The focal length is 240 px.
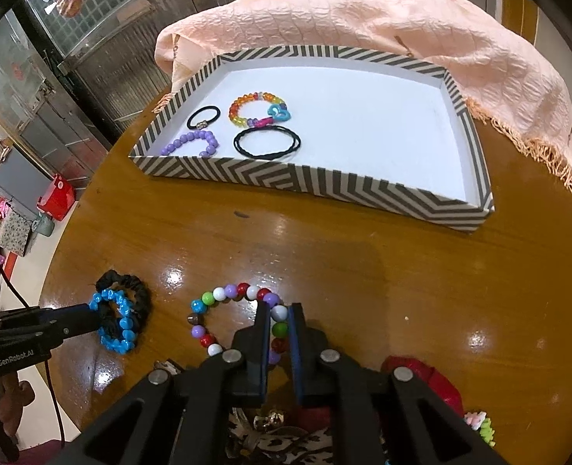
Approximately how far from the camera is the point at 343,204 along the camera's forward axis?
177 mm

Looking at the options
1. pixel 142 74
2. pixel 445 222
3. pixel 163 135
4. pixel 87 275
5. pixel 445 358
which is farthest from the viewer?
pixel 142 74

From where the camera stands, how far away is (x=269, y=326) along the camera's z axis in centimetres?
9.9

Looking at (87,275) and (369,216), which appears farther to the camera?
(87,275)

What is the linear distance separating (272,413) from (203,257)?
0.12 m

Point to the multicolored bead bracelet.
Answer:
[228, 321]

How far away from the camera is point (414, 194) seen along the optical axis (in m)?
0.14

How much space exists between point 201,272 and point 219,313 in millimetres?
36

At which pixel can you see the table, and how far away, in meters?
(364, 262), 0.154 meters

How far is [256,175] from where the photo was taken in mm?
177

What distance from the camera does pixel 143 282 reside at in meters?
0.18

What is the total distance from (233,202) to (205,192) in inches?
1.33

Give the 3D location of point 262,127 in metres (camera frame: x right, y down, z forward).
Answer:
(-0.023, -0.107, 0.224)

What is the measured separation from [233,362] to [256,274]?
92 millimetres

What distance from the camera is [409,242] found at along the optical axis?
15.4 centimetres

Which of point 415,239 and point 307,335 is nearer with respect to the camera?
point 307,335

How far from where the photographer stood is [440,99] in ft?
0.71

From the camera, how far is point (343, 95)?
0.23 meters

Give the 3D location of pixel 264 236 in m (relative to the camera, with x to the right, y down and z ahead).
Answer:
(-0.016, 0.003, 0.175)
